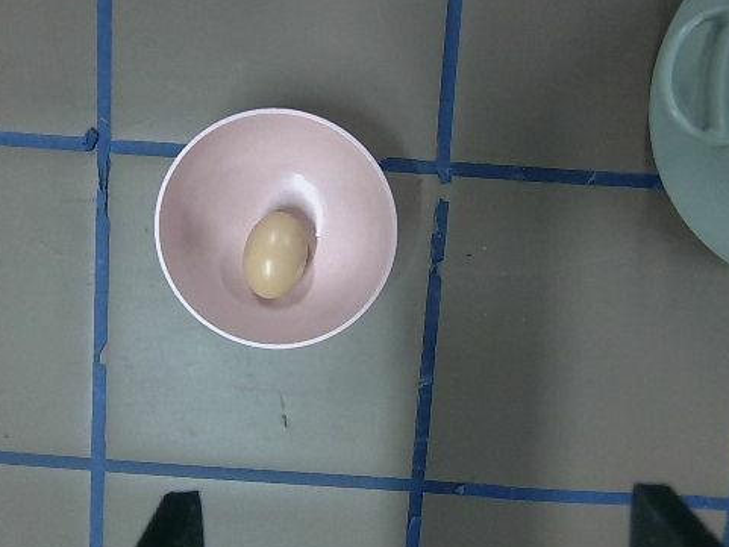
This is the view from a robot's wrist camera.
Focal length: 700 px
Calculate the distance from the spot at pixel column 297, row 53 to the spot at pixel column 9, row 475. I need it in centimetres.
37.9 centimetres

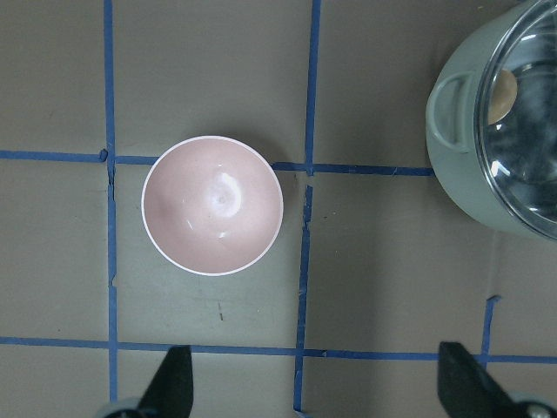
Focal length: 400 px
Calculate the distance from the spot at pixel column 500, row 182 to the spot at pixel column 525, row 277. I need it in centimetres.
21.9 centimetres

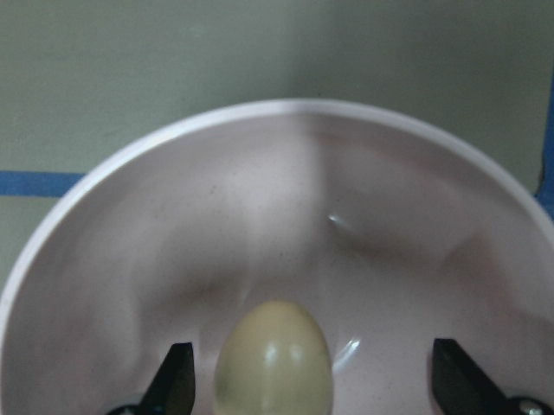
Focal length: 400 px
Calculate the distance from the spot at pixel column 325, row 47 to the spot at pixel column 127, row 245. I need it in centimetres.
10.2 centimetres

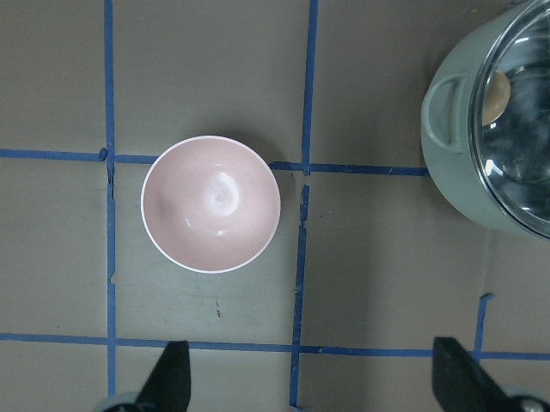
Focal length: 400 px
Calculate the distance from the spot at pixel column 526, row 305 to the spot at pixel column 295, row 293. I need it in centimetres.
30.2 centimetres

